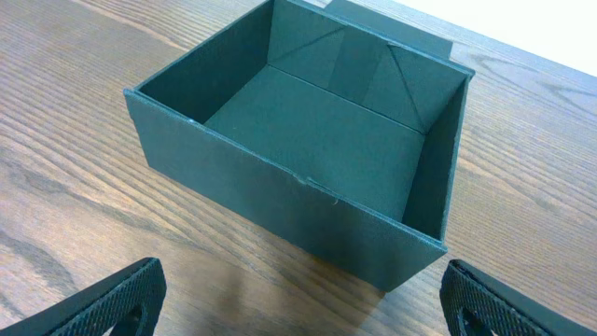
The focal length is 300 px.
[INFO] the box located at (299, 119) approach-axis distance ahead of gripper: 0.222 meters.
